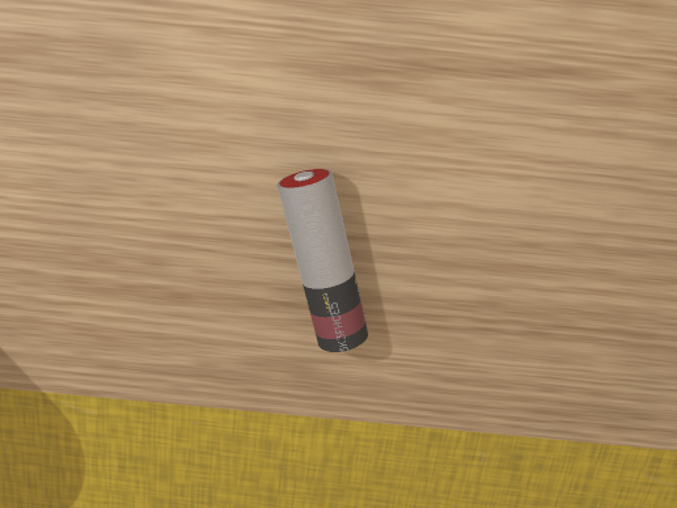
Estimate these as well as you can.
(1) Now find how far the battery @ (324, 258) is from the point at (639, 51). (in inches) Reply in plain English.
Solution: As the crow flies, the point at (639, 51) to the battery @ (324, 258) is 5.3 inches.
(2) Report the depth value at the battery @ (324, 258). (in inches) Reply in plain English.
Solution: The distance between the lens and the battery @ (324, 258) is 10.6 inches.
(3) In this picture, how far from the camera is the point at (259, 148)? (in inches) Reply in plain English.
Solution: Relative to the camera, the point at (259, 148) sits at a depth of 10.8 inches.
(4) I need to know which is nearer the camera, the point at (503, 318) or the point at (350, 54). Reply in plain English.
Solution: Between the point at (503, 318) and the point at (350, 54), the lens is nearest to the point at (350, 54).
(5) distance camera the point at (221, 178)
(in inches) Reply in plain English.
Solution: The estimated depth of the point at (221, 178) from the camera is 11.1 inches.
